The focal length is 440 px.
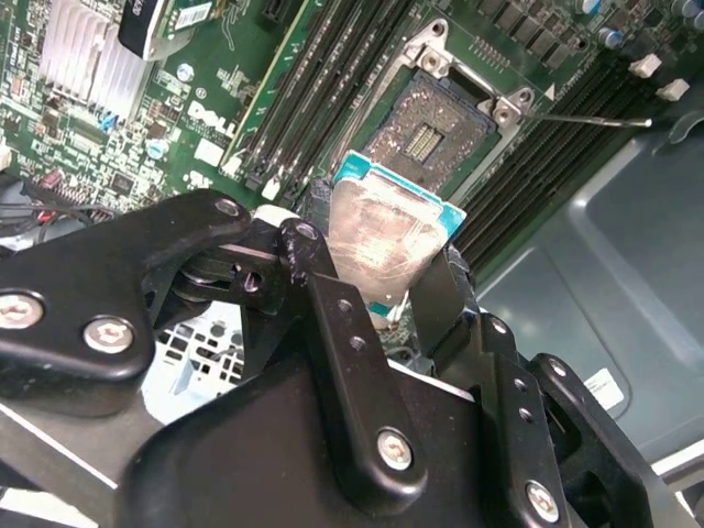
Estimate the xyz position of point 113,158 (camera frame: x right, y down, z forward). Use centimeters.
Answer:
(-13.2, -5.8, 24.2)

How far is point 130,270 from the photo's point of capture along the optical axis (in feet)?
0.239

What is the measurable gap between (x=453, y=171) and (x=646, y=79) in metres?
0.097

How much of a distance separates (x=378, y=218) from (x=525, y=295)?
14.5 cm

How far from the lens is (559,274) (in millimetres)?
234

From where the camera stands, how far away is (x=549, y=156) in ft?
0.769

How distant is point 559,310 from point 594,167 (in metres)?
0.084

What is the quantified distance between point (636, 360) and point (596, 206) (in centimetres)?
9.5

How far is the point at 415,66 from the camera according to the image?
0.691 ft

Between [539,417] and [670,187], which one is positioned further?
[670,187]

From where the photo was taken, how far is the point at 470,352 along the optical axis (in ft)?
0.367

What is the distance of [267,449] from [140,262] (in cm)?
3.9

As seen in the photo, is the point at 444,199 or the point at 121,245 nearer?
the point at 121,245

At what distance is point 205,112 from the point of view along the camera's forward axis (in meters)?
0.226

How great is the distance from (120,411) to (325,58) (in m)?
0.190

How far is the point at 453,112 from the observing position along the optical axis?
22.0 cm

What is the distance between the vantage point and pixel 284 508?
0.179 ft

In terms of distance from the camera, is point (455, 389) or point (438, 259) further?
point (438, 259)

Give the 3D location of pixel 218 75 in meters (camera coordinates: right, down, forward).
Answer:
(-0.065, -0.093, 0.216)

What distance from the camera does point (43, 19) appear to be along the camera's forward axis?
0.202 m

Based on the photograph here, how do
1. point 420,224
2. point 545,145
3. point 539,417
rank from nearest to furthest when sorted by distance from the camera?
point 539,417, point 420,224, point 545,145

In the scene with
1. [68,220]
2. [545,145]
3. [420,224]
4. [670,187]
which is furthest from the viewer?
[68,220]

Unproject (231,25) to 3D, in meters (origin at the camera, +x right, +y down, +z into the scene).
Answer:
(-0.055, -0.111, 0.203)
